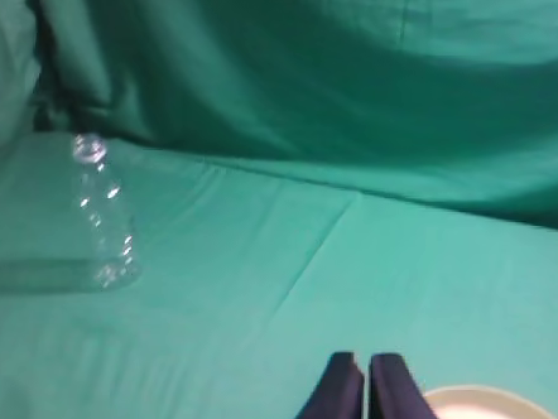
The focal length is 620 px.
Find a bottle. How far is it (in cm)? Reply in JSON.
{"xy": [102, 203], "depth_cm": 85.9}
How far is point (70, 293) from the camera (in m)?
0.717
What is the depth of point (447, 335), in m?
0.656
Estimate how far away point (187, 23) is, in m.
0.847
